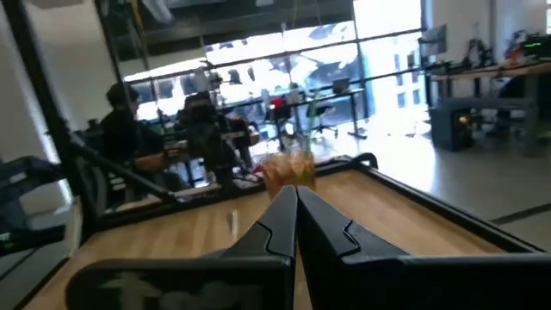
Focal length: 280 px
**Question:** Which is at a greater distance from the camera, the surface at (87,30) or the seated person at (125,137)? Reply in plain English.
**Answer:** The surface at (87,30) is further away.

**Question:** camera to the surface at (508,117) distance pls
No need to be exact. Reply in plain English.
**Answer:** About 3.1 m from the camera.

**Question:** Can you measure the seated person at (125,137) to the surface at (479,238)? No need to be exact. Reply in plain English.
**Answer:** It comes to 2.0 m.

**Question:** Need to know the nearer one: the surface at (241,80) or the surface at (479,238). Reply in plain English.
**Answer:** Pretty sure it's the surface at (479,238).

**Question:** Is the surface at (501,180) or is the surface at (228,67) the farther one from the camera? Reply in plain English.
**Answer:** I think the surface at (228,67).

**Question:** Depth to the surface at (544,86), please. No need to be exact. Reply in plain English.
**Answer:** Roughly 2.6 m.

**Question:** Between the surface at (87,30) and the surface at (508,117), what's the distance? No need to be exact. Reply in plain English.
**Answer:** roughly 5.2 m

